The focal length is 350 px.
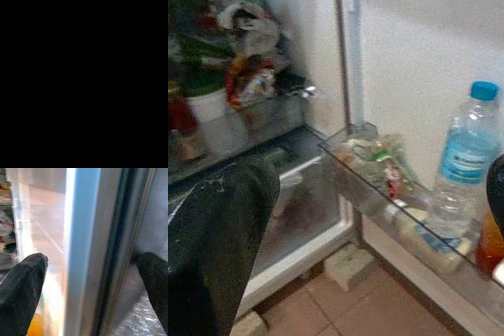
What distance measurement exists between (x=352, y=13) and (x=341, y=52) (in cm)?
8.7

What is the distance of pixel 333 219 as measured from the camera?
0.930 m

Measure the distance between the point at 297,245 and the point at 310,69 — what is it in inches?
17.24

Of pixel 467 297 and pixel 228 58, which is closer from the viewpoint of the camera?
pixel 467 297

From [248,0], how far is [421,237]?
58.3cm

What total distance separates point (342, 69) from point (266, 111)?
0.223 metres

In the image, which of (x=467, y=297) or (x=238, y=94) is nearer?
(x=467, y=297)

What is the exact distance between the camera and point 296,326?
882 millimetres

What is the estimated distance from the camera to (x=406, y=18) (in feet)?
1.530

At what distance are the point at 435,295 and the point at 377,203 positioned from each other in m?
0.337

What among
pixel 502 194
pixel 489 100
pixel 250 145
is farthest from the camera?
pixel 250 145

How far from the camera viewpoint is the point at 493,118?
40.8 centimetres

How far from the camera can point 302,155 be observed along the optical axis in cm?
79.7

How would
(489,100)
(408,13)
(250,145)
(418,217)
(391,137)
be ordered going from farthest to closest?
(250,145)
(391,137)
(418,217)
(408,13)
(489,100)

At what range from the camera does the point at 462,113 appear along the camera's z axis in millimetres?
418

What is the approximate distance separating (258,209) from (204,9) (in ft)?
2.591

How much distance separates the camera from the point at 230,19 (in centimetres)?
68.8

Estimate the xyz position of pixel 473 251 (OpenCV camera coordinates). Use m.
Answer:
(0.186, 0.114, 0.466)

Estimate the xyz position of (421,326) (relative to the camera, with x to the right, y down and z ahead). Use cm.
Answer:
(20.9, 39.0, 85.2)

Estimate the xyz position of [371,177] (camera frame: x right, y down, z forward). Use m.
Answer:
(0.058, 0.016, 0.575)

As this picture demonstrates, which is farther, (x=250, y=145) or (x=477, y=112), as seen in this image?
(x=250, y=145)

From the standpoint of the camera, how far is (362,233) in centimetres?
90.4

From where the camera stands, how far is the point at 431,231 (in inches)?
19.47
